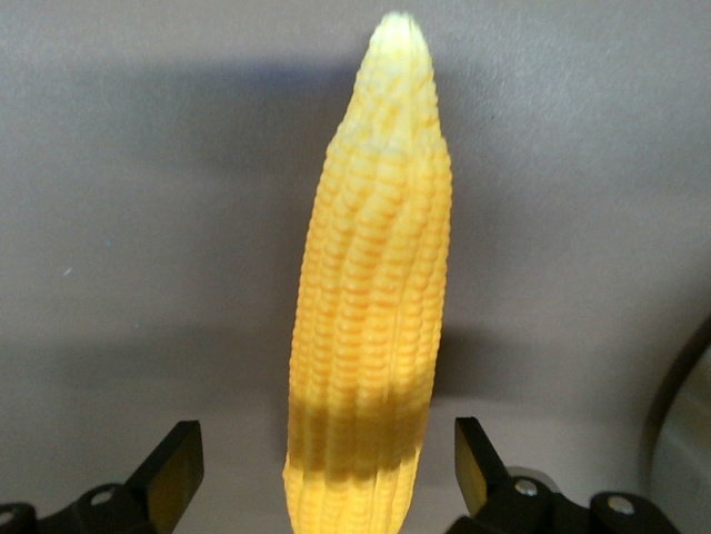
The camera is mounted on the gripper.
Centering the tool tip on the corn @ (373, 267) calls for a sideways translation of 15 millimeters to the right.
